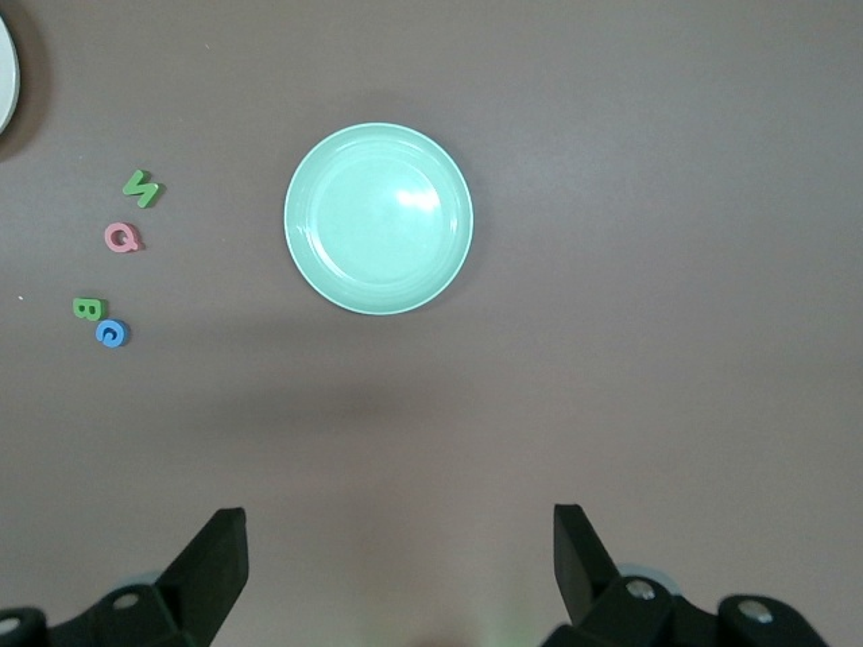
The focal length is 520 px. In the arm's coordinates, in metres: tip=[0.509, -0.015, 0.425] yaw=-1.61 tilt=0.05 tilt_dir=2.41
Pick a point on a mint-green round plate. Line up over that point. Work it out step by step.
Mint-green round plate: at (379, 212)
Going straight down, the gripper lands at: (434, 318)
Offset right in the image: about -0.059 m
Offset up in the image: about 0.117 m
Image right, in the arm's axes = (cos(yaw), sin(yaw)) = (cos(-1.61), sin(-1.61)) = (-0.039, -0.999)
Image up, in the arm's axes = (-sin(yaw), cos(yaw)) = (0.999, -0.039)
Move = offset right * image right + offset up * image up = -0.059 * (-0.039, -0.999) + 0.117 * (0.999, -0.039) = (0.119, 0.054) m
New position = tip + move = (0.509, -0.015) + (0.119, 0.054) = (0.628, 0.039) m
Length of the move = sqrt(0.119^2 + 0.054^2) = 0.131 m
Lined up before moving (within 0.02 m)? 0.131 >= 0.02, so no
